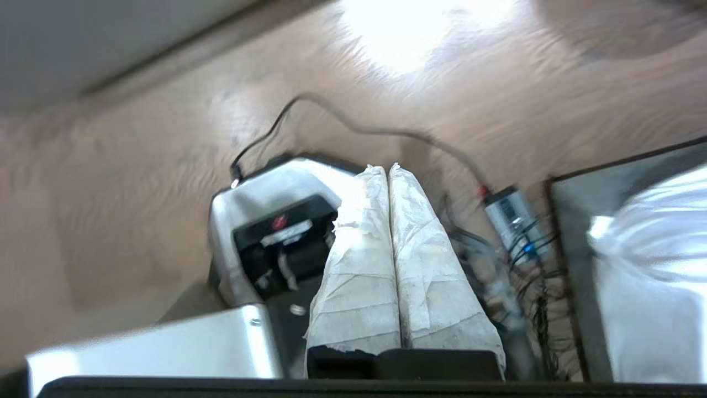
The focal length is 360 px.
depth of the surface at (232, 284)
[A] 0.62m
[B] 0.92m
B
If I'm looking through this camera, how far away is the surface at (681, 63)?
[A] 3.86m
[B] 0.85m
[C] 1.40m
[D] 2.33m
B
which of the surface at (228, 257) and the surface at (23, 331) does the camera see from farther away
[A] the surface at (23, 331)
[B] the surface at (228, 257)
A
Please estimate how far the surface at (23, 331) lies from the surface at (681, 63).
[A] 0.97m
[B] 1.52m
[C] 3.74m
[D] 2.38m
D
